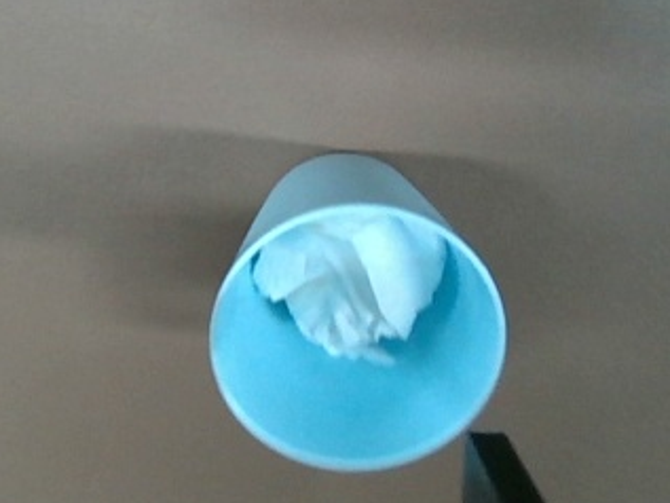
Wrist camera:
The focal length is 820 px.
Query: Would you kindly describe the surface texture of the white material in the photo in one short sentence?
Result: It looks crumpled, with soft folds and creases.
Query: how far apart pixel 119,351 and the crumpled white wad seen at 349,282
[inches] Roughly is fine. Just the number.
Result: 4
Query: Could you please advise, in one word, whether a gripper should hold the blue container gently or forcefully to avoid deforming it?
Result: Gently
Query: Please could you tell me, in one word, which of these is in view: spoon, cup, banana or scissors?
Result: Cup
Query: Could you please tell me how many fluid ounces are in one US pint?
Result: 16 US fluid ounces
